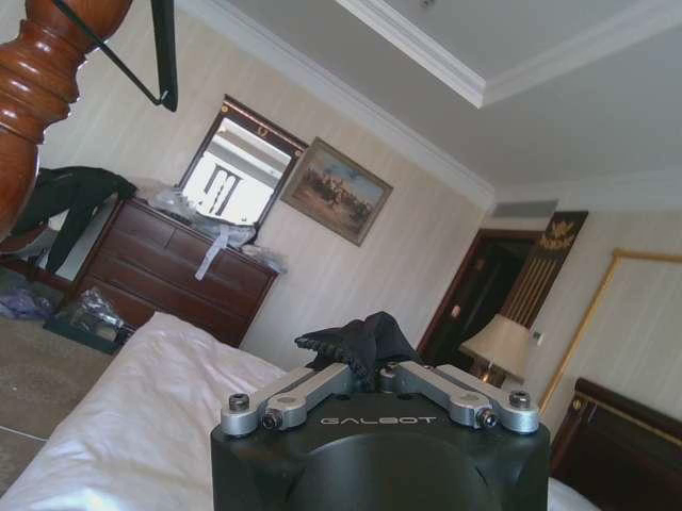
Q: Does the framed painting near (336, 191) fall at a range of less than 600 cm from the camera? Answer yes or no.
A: yes
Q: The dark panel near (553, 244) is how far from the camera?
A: approx. 305 cm
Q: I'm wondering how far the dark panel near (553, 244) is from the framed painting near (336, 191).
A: approx. 176 cm
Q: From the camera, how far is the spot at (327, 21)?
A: approx. 277 cm
